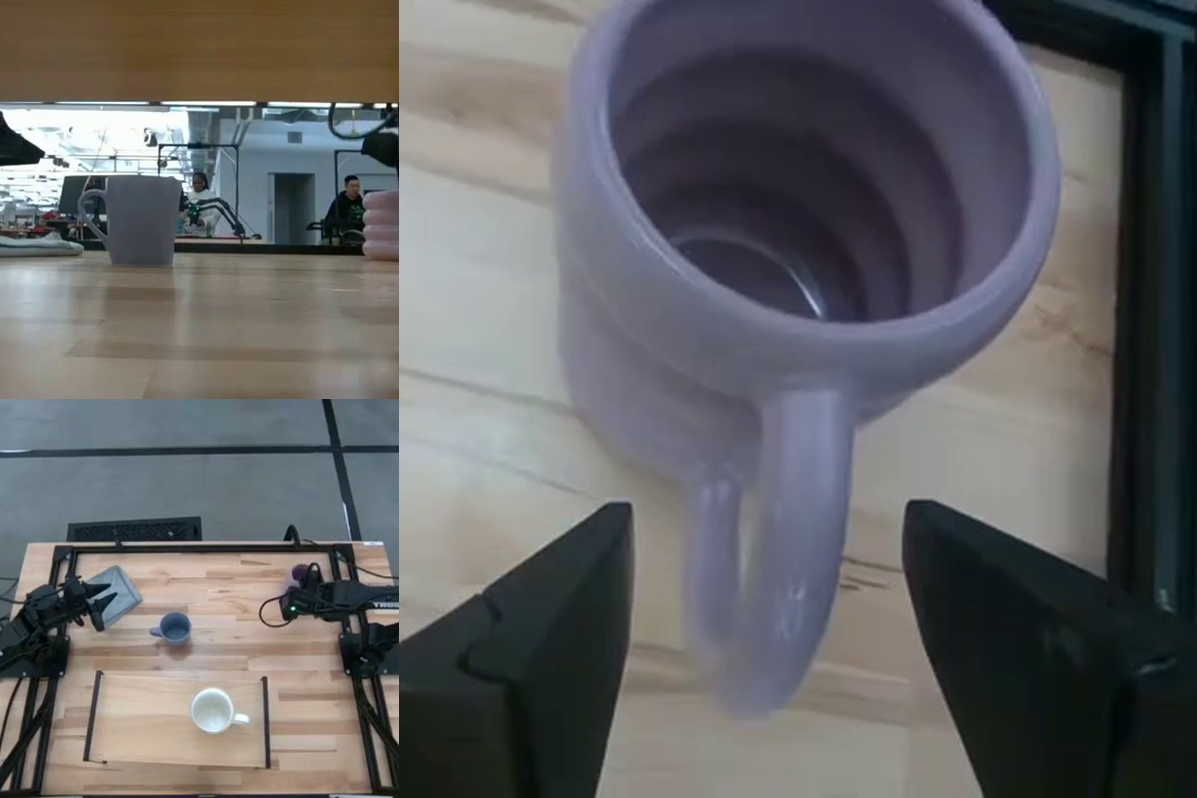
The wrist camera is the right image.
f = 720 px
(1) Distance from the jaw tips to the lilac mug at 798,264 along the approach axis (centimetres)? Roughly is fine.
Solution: roughly 11 centimetres
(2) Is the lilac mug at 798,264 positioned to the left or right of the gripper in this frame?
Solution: right
